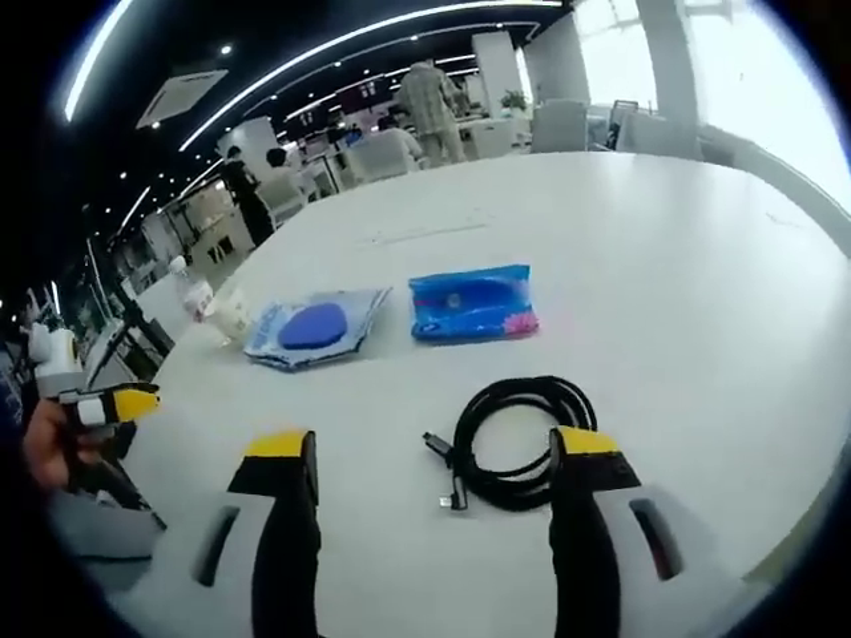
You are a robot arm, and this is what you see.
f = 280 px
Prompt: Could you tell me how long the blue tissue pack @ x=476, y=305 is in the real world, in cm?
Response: I make the blue tissue pack @ x=476, y=305 about 11.8 centimeters.

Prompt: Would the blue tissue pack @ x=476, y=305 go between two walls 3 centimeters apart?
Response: No

